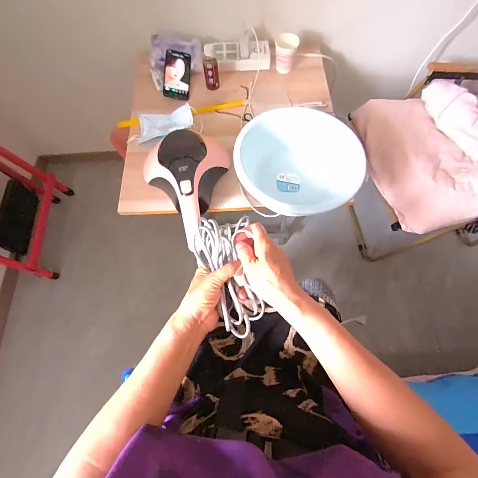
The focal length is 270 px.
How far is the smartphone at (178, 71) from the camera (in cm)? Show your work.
Opposite edges: (179, 51), (175, 99)
Actual size across the line of sight ≈ 14.8 cm
Apparent size = √((179 - 175)² + (99 - 51)²) = 48 px
Depth = focal length · actual size / apparent size = 270 · 14.8 / 48 = 83.2 cm
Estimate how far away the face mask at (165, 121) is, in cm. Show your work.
Opposite edges: (140, 129), (193, 116)
Actual size across the line of sight ≈ 14.9 cm
Apparent size = √((193 - 140)² + (129 - 116)²) = 55 px
Depth = focal length · actual size / apparent size = 270 · 14.9 / 55 = 73.1 cm
